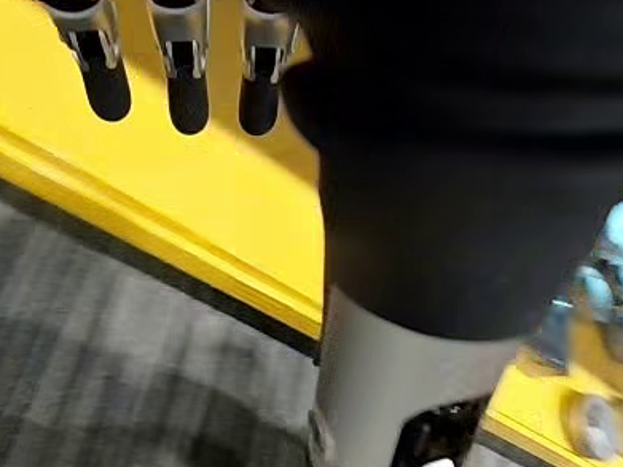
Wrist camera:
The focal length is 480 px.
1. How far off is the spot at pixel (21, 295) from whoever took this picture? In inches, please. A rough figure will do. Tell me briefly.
The camera is separated from the spot at pixel (21, 295) by 19 in.
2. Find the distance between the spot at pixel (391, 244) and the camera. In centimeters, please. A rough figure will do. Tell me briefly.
The spot at pixel (391, 244) lies at roughly 7 cm from the camera.
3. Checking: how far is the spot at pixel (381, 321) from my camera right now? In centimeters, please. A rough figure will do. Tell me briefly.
The depth of the spot at pixel (381, 321) is 8 cm.
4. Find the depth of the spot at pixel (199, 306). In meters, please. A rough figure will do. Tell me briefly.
The spot at pixel (199, 306) has a depth from the camera of 0.63 m.
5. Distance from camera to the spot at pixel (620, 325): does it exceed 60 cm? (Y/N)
Y.
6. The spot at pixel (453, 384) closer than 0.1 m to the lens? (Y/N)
Y.
